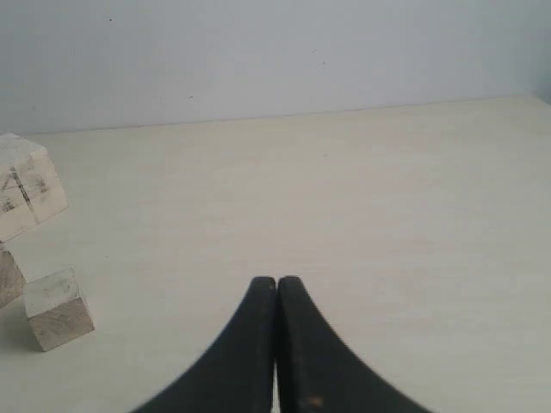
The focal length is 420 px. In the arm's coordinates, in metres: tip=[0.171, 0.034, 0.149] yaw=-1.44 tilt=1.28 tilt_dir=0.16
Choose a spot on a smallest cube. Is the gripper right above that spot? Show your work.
Smallest cube: at (58, 319)
Spot straight below the gripper: below the picture
Error right in the picture ≈ -0.175 m
Error up in the picture ≈ 0.123 m
Picture right, in the arm's axes = (cos(yaw), sin(yaw)) = (cos(-1.44), sin(-1.44)) = (0.130, -0.991)
Picture up, in the arm's axes = (-sin(yaw), cos(yaw)) = (0.991, 0.130)
Move = error right × picture right + error up × picture up = -0.175 × (0.130, -0.991) + 0.123 × (0.991, 0.130) = (0.099, 0.189) m
New position = tip + move = (0.171, 0.034) + (0.099, 0.189) = (0.270, 0.223) m
Length of the move = √(0.099² + 0.189²) = 0.213 m
Lined up (within 0.02 m)? 0.213 ≥ 0.02, so no
